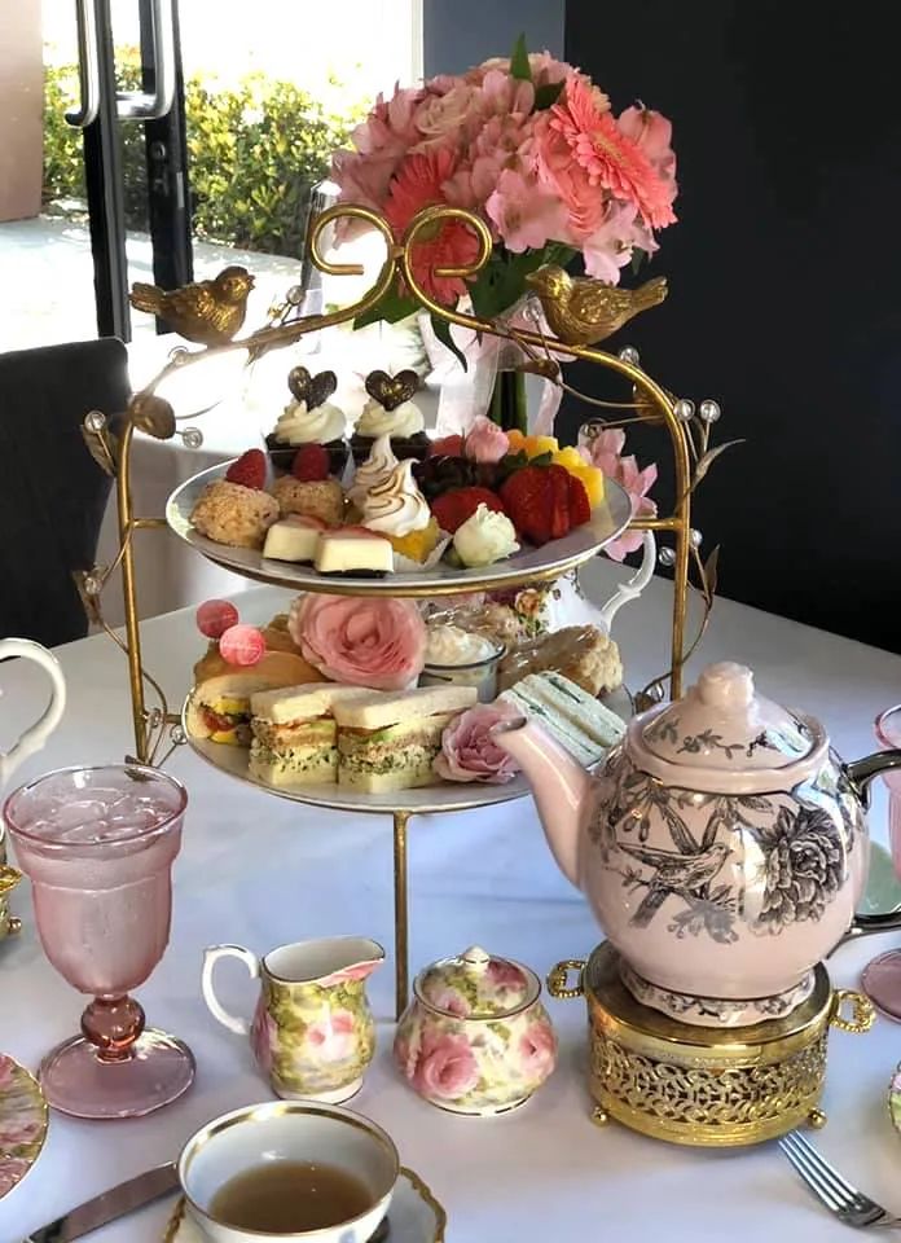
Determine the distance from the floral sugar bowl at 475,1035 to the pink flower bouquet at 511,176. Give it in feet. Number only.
1.6
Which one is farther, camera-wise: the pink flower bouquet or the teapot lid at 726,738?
pink flower bouquet
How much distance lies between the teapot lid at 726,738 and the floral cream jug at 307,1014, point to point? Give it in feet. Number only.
0.8
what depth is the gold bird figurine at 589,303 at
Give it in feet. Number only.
4.0
